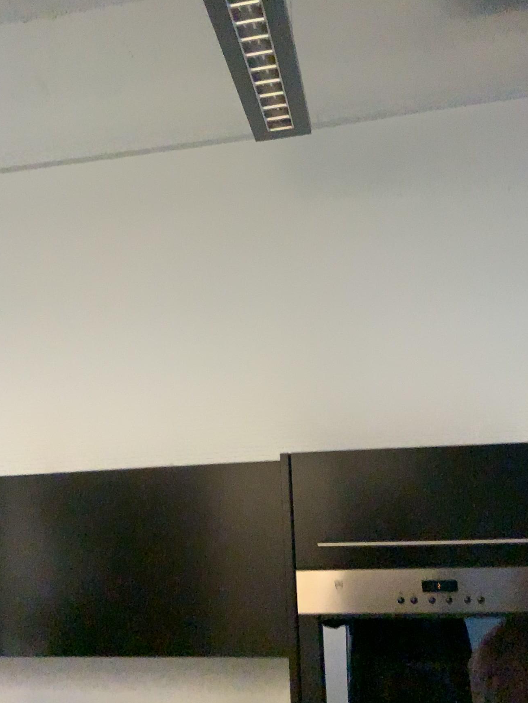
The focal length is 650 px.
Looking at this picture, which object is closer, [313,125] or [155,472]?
[155,472]

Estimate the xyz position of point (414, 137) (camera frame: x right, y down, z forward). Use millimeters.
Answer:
(480, -682, 2072)

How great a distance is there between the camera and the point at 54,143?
2.30m

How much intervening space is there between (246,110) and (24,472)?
4.28ft

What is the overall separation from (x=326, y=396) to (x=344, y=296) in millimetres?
318

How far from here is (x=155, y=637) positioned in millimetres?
1570

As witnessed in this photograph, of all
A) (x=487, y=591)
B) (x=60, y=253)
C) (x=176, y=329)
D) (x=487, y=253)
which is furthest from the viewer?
(x=60, y=253)

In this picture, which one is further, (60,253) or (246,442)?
(60,253)

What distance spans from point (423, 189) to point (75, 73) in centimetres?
132

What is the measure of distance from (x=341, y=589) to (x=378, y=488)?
207 millimetres

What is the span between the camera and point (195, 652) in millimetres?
1559

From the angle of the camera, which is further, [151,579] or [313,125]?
[313,125]

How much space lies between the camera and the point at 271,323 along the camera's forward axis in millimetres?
2036

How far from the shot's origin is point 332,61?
2.16m

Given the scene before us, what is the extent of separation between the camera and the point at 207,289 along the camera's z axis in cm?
210

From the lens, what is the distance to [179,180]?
220cm

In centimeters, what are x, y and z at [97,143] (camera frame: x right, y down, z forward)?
(-58, -73, 227)

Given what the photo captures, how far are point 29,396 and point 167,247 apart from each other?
667 mm

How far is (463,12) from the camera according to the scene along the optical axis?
6.93 feet

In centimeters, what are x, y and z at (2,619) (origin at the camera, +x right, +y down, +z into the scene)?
(-66, 68, 165)

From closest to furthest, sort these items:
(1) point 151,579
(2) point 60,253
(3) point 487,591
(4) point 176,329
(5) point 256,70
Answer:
1. (3) point 487,591
2. (5) point 256,70
3. (1) point 151,579
4. (4) point 176,329
5. (2) point 60,253

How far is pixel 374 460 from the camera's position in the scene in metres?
1.31

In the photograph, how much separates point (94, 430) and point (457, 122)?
1.51m
